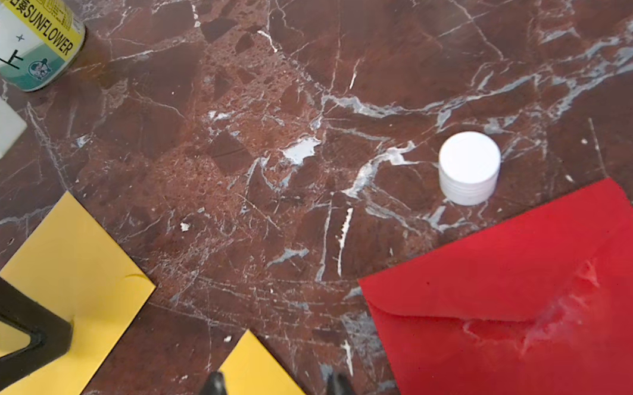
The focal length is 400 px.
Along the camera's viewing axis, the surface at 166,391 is 192 mm out.
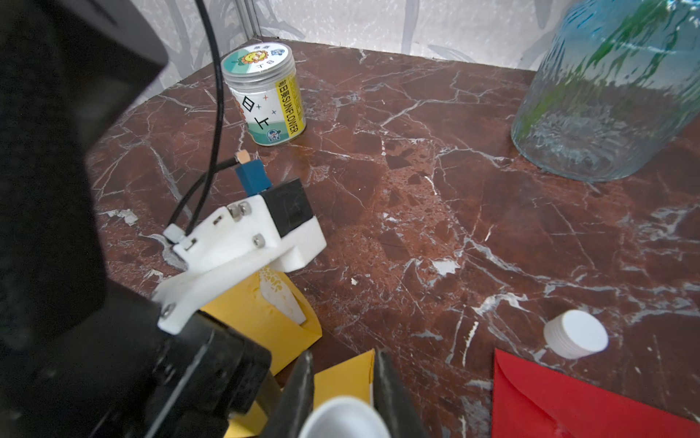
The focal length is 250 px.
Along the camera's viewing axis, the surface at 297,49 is 515 mm out.
